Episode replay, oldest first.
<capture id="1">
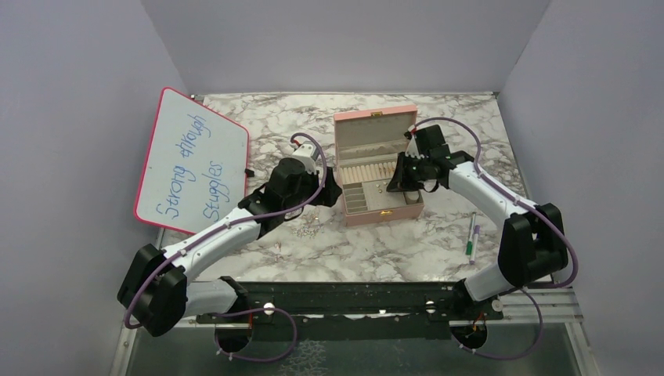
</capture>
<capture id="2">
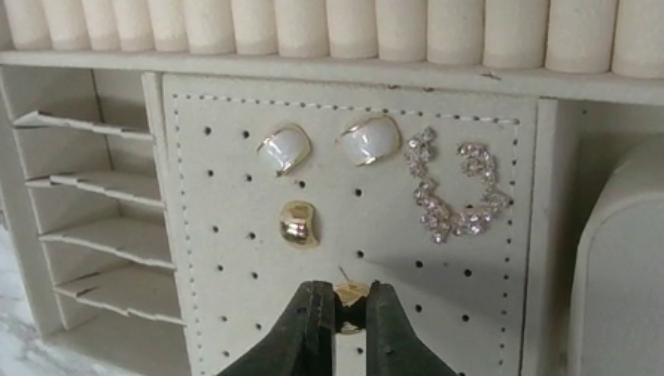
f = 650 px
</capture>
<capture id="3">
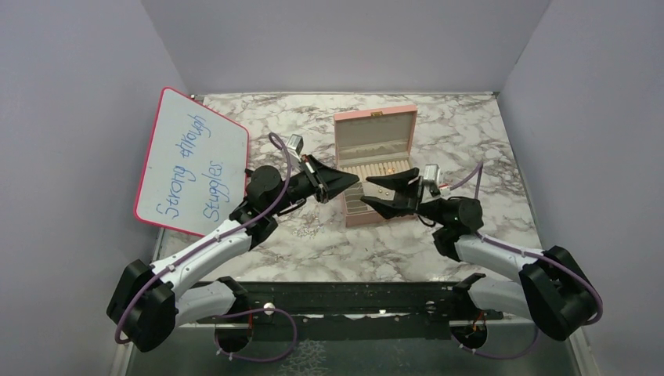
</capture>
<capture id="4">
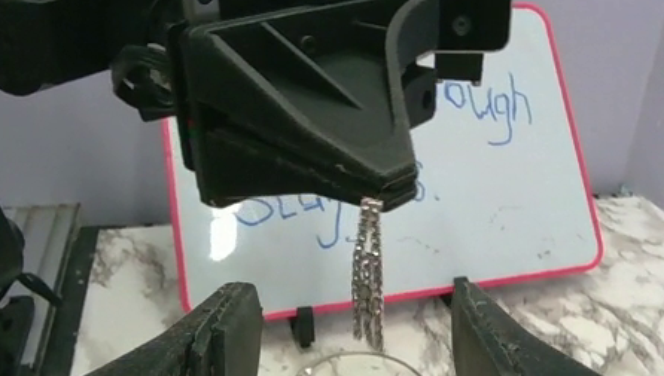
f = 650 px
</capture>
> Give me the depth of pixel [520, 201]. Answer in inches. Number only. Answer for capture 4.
25.1
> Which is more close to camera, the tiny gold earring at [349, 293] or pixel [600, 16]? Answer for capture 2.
pixel [600, 16]
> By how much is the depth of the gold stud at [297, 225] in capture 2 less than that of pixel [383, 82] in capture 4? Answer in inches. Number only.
1.1
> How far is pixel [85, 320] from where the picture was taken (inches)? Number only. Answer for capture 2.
9.4
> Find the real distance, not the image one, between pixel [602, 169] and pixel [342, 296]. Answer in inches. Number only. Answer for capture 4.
20.9
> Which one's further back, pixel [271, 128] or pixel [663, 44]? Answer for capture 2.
pixel [271, 128]
